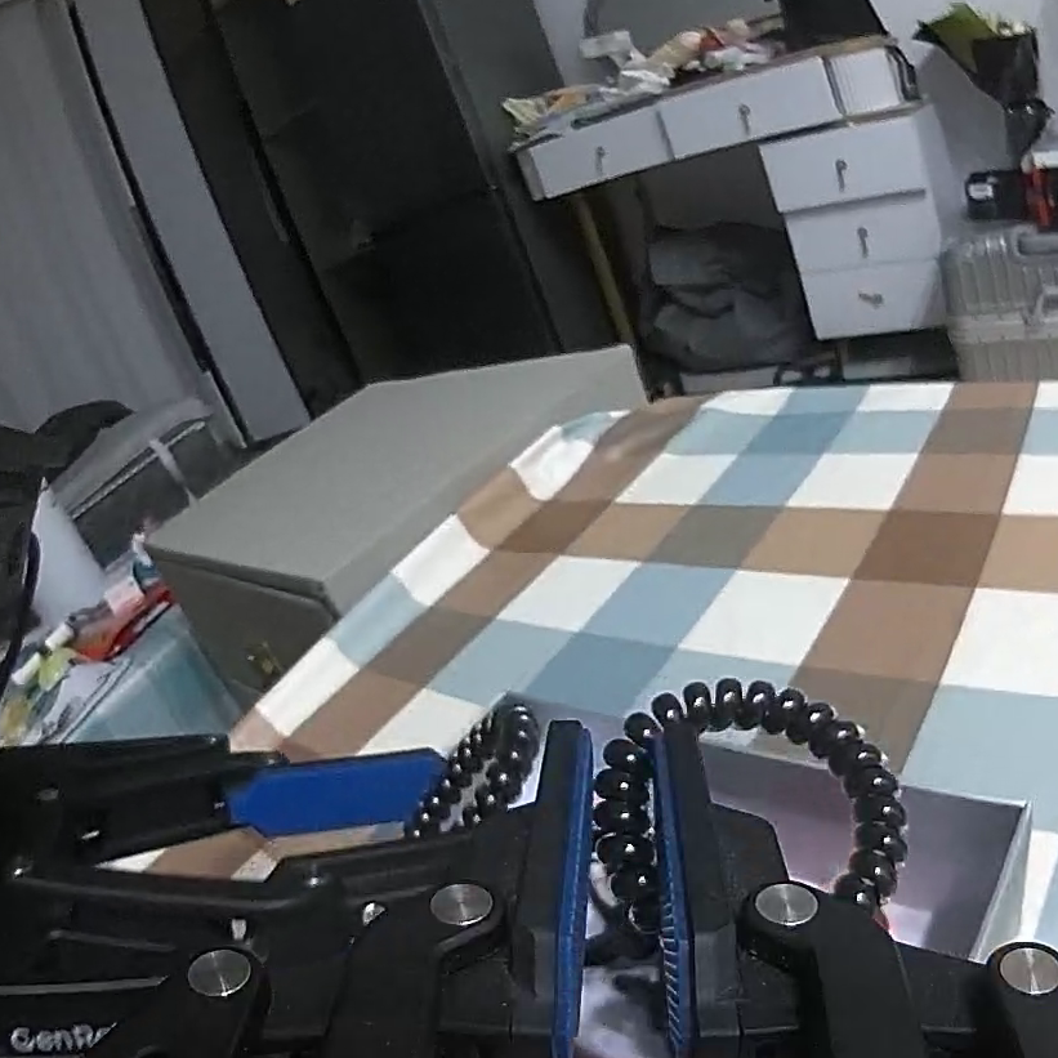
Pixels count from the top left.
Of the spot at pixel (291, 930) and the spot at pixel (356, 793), the spot at pixel (291, 930) is higher.
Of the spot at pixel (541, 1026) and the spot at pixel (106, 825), the spot at pixel (106, 825) is lower.
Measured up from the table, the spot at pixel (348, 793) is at 107 mm.
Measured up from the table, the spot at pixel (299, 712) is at 0 mm.
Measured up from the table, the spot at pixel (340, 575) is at 40 mm.
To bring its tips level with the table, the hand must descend 134 mm.
